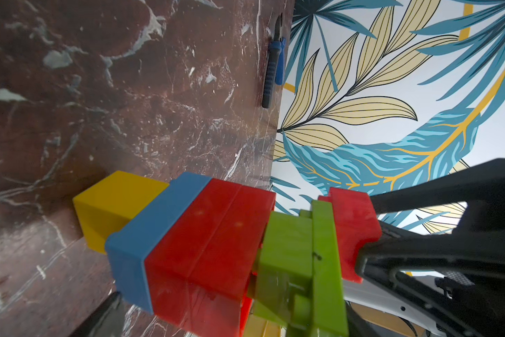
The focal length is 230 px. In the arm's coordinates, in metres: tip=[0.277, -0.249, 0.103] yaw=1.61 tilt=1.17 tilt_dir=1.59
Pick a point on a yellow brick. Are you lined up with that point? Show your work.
Yellow brick: at (119, 197)
Where the gripper would land if lowered vertically: (221, 299)
Offset right in the picture ≈ 0.016 m (as if seen from straight overhead; perspective puts the point's pixel left of the landing spot)
Offset up in the picture ≈ 0.020 m
Picture right, in the arm's axes = (cos(yaw), sin(yaw)) = (cos(1.61), sin(1.61)) = (-0.039, 0.999)
Picture up, in the arm's axes = (-sin(yaw), cos(yaw)) = (-0.999, -0.039)
Move = offset right × picture right + offset up × picture up = 0.016 × (-0.039, 0.999) + 0.020 × (-0.999, -0.039) = (-0.021, 0.015) m
Target = tip + move = (0.277, -0.249) + (-0.021, 0.015) = (0.256, -0.234) m
Length of the move = √((-0.021)² + 0.015²) = 0.026 m
Lined up (within 0.02 m)? 0.026 ≥ 0.02, so no
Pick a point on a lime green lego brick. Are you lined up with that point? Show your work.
Lime green lego brick: at (284, 260)
Where the gripper would land if lowered vertically: (221, 299)
Offset right in the picture ≈ 0.009 m
Offset up in the picture ≈ 0.022 m
Picture right, in the arm's axes = (cos(yaw), sin(yaw)) = (cos(1.61), sin(1.61)) = (-0.039, 0.999)
Picture up, in the arm's axes = (-sin(yaw), cos(yaw)) = (-0.999, -0.039)
Move = offset right × picture right + offset up × picture up = 0.009 × (-0.039, 0.999) + 0.022 × (-0.999, -0.039) = (-0.022, 0.008) m
Target = tip + move = (0.277, -0.249) + (-0.022, 0.008) = (0.255, -0.241) m
Length of the move = √((-0.022)² + 0.008²) = 0.023 m
Lined up (within 0.02 m)? 0.023 ≥ 0.02, so no
